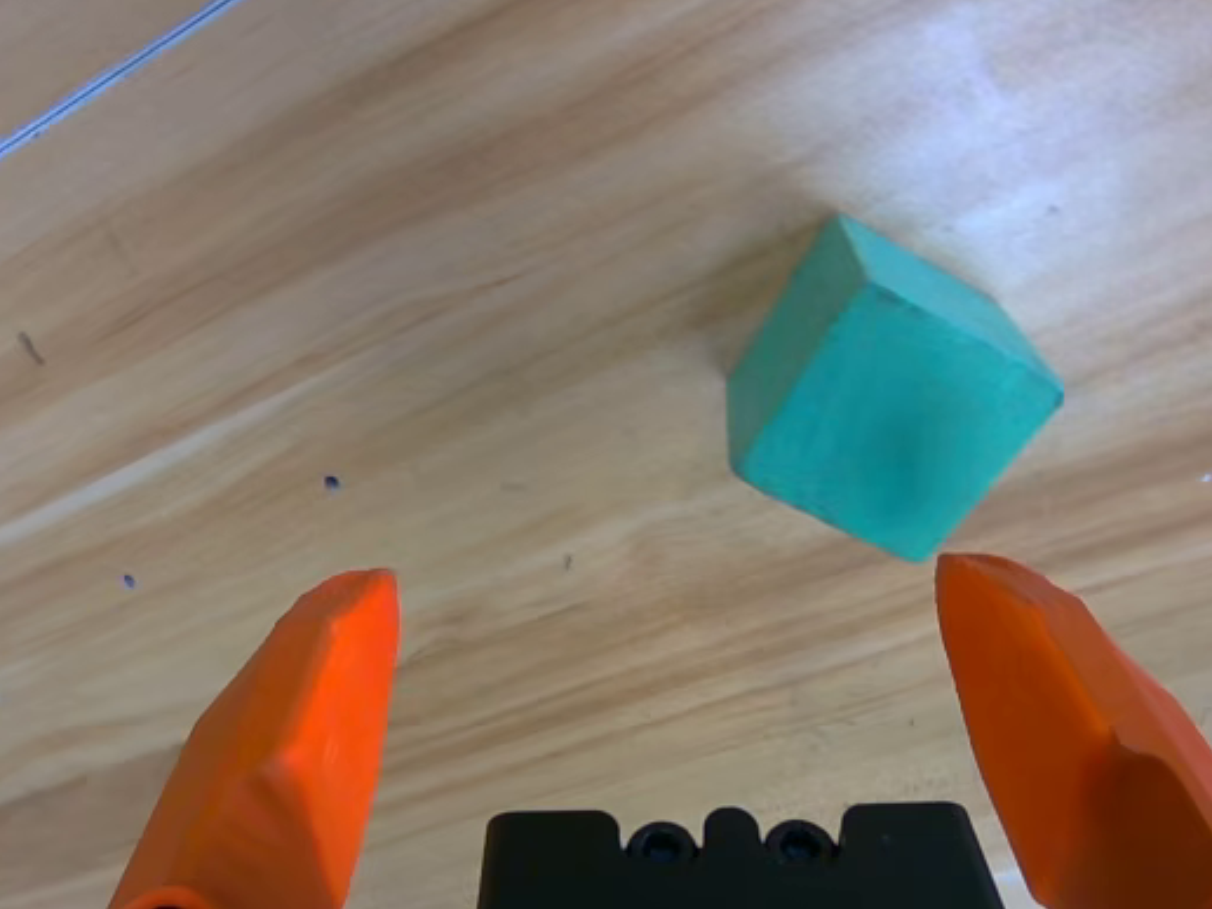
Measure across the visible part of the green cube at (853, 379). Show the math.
Real size: about 5.2 cm
Edge pixels: (763, 324), (1001, 471)
Apparent size = sqrt((1001 - 763)^2 + (471 - 324)^2) = 280 px
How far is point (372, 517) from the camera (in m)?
0.220
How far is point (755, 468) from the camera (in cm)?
15.9
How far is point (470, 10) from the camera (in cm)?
15.9
